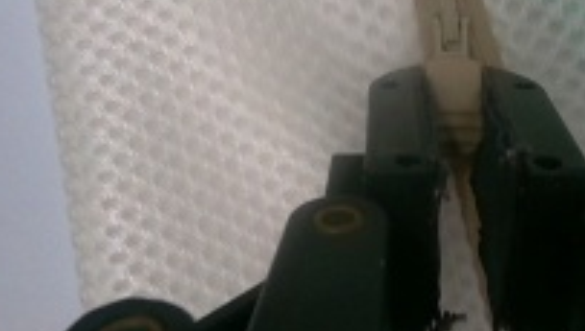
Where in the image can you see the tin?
not in frame
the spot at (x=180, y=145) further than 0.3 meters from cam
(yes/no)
no
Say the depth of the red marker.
not in the image
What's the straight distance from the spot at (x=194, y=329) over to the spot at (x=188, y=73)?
0.076 meters
